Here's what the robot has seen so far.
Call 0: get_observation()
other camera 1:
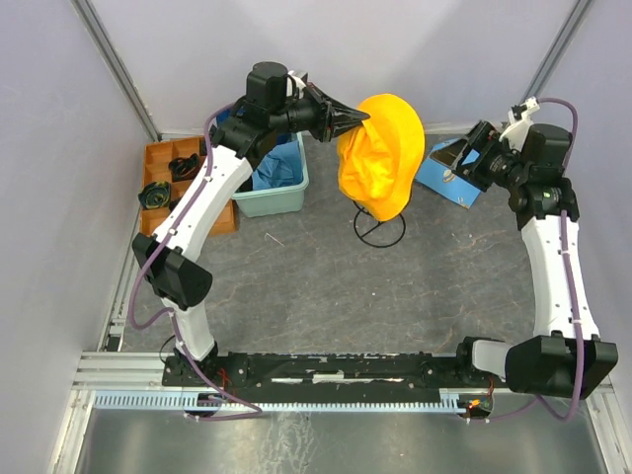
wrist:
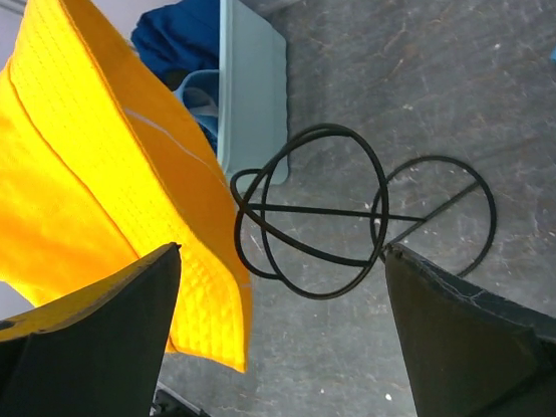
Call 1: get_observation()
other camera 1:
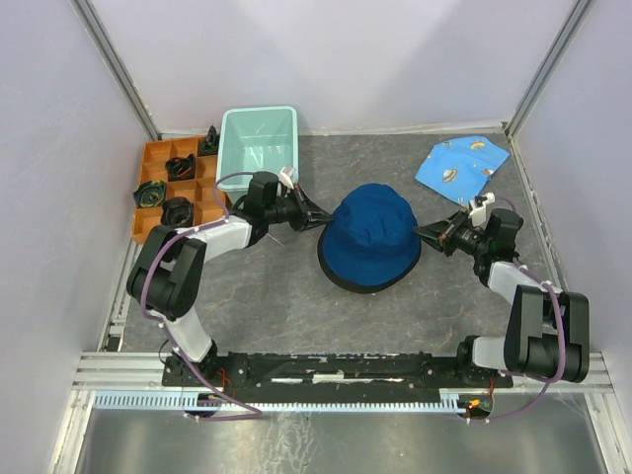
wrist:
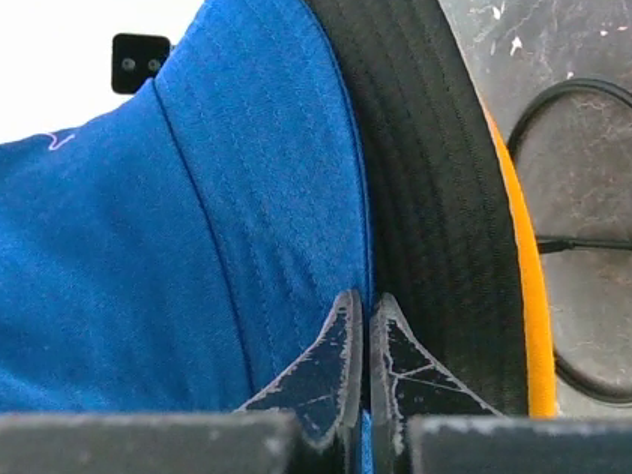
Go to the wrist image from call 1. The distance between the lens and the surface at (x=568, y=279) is 27 centimeters.
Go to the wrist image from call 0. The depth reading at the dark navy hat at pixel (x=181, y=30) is 60 centimeters.
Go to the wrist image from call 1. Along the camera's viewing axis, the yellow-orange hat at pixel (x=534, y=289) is 14 centimeters out.
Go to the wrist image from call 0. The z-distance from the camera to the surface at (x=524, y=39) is 38 centimeters.
